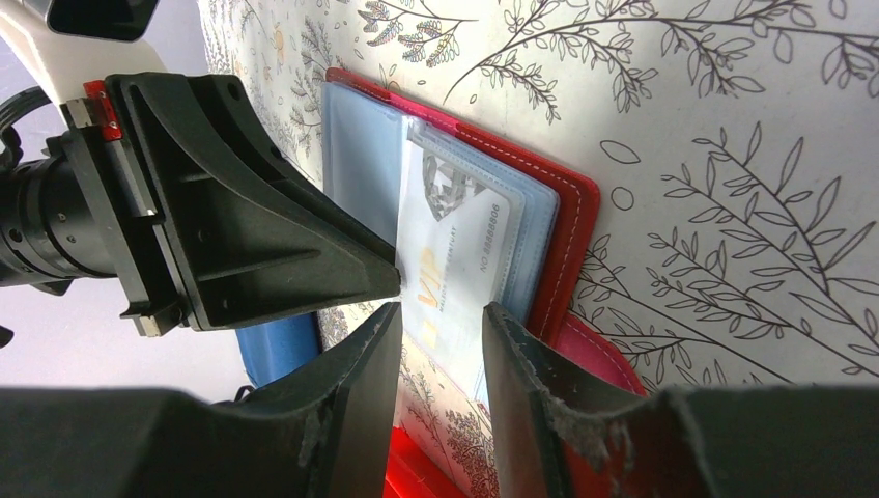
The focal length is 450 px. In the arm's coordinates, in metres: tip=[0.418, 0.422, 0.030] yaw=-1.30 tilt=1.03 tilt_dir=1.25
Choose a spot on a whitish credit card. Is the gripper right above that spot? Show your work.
Whitish credit card: at (456, 259)
Going straight down, the gripper lands at: (475, 297)
Gap right in the picture ≈ -0.010 m
Gap up in the picture ≈ 0.011 m
Picture right, in the arm's axes = (cos(yaw), sin(yaw)) = (cos(-1.30), sin(-1.30)) = (0.267, -0.964)
Picture up, in the arm's axes = (-sin(yaw), cos(yaw)) = (0.964, 0.267)
Move = gap right · picture right + gap up · picture up = -0.010 · (0.267, -0.964) + 0.011 · (0.964, 0.267) = (0.008, 0.013) m
Goal = tip + move = (0.418, 0.422) + (0.008, 0.013) = (0.426, 0.435) m
Length of the move = √(0.008² + 0.013²) = 0.015 m
Lined up (within 0.02 m)? 0.015 < 0.02, so yes
